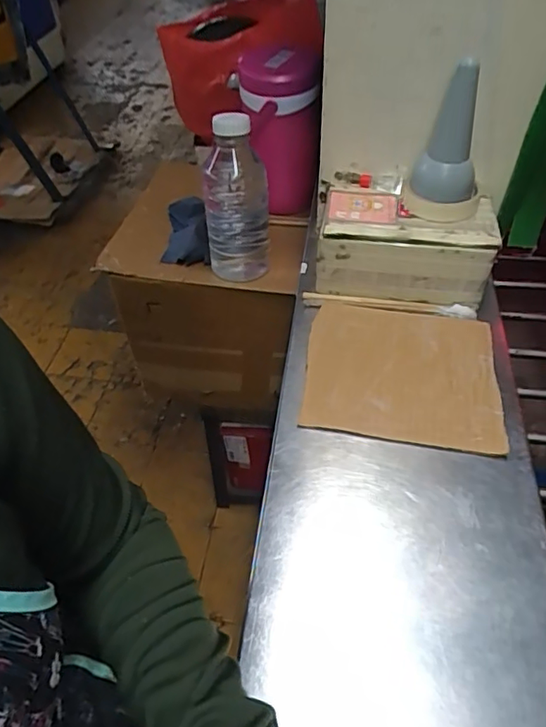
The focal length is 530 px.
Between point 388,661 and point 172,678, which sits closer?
point 172,678

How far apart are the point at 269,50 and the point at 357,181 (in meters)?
0.283

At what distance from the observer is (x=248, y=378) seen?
0.927 m

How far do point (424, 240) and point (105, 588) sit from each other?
17.99 inches

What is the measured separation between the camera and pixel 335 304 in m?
0.632

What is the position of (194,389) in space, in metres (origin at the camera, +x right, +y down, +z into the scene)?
(-0.143, 0.047, 0.972)

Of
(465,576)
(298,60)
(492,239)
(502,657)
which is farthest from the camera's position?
(298,60)

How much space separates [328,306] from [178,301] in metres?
0.292

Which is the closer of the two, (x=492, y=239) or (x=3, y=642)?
(x=3, y=642)

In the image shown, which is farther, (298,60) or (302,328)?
(298,60)

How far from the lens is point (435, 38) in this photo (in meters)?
0.542

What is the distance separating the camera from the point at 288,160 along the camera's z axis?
2.683 ft

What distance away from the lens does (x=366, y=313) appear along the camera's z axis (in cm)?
61.9

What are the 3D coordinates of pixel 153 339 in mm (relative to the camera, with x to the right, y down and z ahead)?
(-202, -40, 905)

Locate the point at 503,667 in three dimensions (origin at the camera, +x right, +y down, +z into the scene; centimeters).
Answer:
(16.1, 21.3, 37.3)

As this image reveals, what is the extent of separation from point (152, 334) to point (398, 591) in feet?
2.010

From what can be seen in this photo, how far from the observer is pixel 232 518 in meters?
1.309

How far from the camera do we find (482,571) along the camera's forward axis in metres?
0.418

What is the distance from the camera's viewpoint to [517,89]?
1.886ft

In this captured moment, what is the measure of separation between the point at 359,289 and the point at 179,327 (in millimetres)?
352

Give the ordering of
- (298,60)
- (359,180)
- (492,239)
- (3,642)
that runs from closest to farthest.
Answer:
(3,642)
(492,239)
(359,180)
(298,60)

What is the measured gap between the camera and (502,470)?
482 millimetres

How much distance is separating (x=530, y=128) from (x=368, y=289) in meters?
0.258
